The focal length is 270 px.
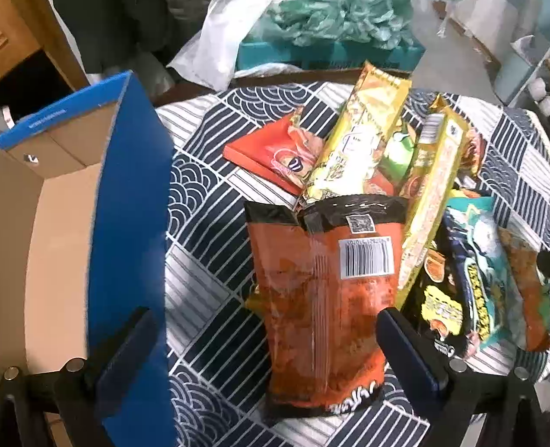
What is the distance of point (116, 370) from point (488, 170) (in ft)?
1.345

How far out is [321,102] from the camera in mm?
266

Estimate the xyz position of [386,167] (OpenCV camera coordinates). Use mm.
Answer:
(100, -50, 220)

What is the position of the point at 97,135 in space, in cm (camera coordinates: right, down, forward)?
(-17.7, -9.0, 21.2)

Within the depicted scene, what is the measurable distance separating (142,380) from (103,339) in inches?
2.05

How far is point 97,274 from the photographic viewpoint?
4.57 inches

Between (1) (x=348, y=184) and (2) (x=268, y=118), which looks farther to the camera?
(2) (x=268, y=118)

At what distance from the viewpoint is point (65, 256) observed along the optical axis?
0.223m

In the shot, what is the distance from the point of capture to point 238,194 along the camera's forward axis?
0.230 meters

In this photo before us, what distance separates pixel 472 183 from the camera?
10.26 inches

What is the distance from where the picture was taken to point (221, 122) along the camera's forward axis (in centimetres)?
25.5

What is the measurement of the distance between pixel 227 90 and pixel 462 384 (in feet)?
1.018

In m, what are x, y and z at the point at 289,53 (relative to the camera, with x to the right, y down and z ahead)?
(0.024, -0.255, 0.340)

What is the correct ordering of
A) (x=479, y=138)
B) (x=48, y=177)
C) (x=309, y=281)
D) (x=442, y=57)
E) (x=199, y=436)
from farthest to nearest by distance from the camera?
(x=442, y=57), (x=48, y=177), (x=479, y=138), (x=199, y=436), (x=309, y=281)

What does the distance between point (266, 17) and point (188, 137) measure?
240 millimetres

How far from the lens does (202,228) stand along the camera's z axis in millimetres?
220

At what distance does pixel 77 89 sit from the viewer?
0.491 meters

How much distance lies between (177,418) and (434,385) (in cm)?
20.7

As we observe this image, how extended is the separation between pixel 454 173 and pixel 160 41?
1.648ft

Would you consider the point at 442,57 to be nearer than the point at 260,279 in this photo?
No

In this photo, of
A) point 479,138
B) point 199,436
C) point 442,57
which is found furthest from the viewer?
point 442,57

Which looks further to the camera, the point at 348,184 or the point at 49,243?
the point at 49,243

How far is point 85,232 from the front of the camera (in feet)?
0.759
